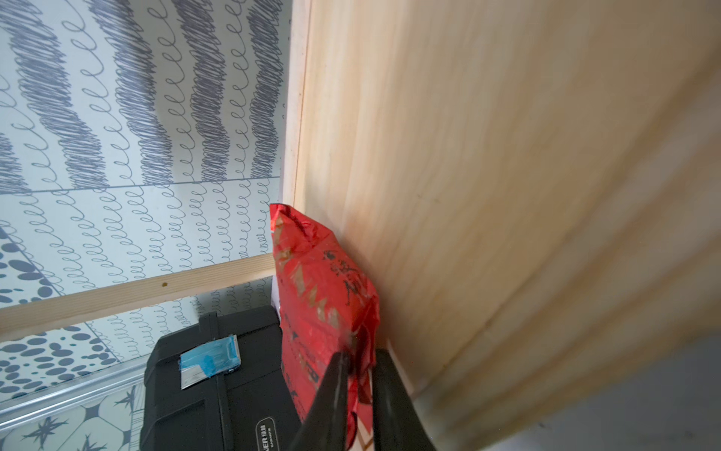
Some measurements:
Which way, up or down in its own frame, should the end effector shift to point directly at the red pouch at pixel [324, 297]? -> up
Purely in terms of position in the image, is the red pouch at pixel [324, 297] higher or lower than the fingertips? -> higher
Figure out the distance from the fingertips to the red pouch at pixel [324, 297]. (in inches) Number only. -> 1.1
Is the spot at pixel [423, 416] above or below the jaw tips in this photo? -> below
